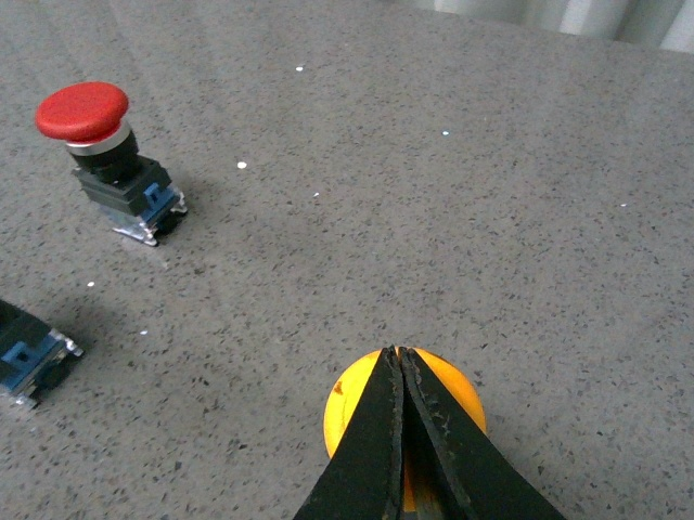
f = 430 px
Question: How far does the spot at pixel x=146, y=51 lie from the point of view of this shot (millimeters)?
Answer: 377 mm, roughly.

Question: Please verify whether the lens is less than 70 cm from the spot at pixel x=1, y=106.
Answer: Yes.

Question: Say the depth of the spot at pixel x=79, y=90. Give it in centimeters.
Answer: 19.1 cm or so.

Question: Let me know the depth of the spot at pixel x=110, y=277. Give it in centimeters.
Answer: I'd estimate 22.8 cm.

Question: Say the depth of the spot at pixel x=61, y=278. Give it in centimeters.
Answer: Roughly 22.8 cm from the viewpoint.

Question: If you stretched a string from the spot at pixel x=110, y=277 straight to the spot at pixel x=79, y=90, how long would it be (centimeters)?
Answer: Approximately 9.3 cm.

